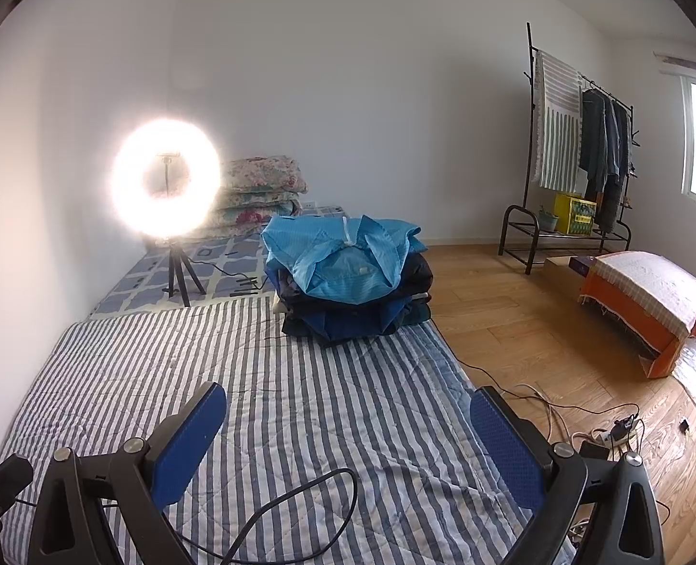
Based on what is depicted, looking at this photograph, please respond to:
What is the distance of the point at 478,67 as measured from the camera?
1.48 metres

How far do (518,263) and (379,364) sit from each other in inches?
73.40

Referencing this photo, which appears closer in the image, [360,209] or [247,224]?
[247,224]

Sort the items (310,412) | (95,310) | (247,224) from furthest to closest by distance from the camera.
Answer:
(247,224), (95,310), (310,412)

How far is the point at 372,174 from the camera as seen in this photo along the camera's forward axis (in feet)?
5.74

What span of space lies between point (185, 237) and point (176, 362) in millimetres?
842

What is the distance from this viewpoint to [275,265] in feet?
1.87

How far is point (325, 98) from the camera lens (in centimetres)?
146.0

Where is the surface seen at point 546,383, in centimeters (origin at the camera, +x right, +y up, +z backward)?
(76.5, -37.9, -91.0)

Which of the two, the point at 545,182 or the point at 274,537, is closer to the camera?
the point at 274,537

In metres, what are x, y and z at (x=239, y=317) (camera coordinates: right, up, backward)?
(-0.248, -0.078, -0.650)

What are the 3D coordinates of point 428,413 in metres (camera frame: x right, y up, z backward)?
(0.125, -0.199, -0.414)

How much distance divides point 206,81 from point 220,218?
87.8 cm

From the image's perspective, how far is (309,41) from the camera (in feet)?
4.14

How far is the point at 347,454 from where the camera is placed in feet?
1.19

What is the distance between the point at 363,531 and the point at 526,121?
2.52 meters

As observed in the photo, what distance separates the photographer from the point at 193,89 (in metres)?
1.24

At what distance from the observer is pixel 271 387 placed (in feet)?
1.53

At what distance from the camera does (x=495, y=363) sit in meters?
1.03

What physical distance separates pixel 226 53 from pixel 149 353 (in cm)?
160.8

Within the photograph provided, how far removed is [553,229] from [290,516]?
94.53 inches

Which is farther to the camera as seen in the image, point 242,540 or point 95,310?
point 95,310

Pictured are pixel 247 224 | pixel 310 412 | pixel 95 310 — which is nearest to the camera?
pixel 310 412
